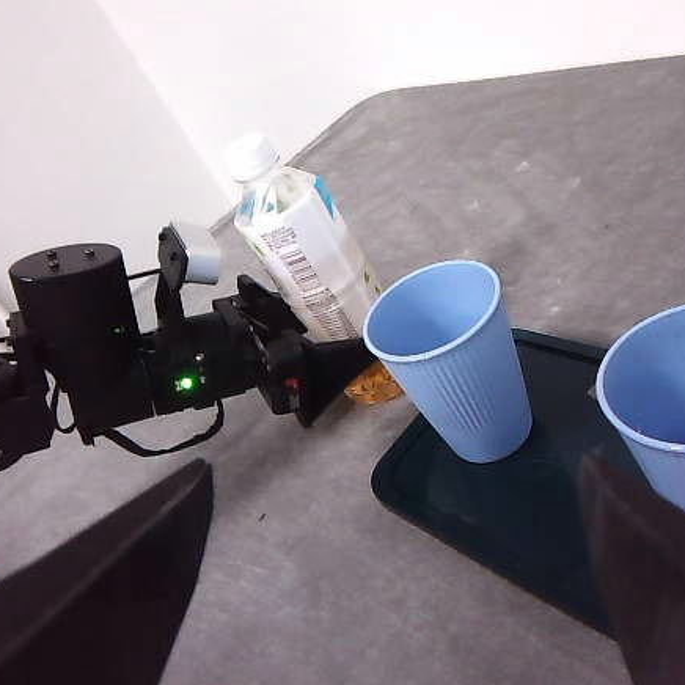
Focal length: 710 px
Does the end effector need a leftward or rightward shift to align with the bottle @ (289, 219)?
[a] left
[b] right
[a]

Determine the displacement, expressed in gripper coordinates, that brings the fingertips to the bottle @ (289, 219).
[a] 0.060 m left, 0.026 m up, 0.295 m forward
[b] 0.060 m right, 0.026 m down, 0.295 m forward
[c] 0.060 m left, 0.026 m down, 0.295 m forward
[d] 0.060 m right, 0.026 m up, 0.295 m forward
[c]

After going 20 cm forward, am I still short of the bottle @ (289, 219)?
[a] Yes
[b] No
[a]

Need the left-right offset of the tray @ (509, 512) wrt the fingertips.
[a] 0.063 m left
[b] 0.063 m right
[b]

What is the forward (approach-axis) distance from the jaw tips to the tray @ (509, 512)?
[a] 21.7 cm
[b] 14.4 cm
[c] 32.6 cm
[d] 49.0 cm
[a]

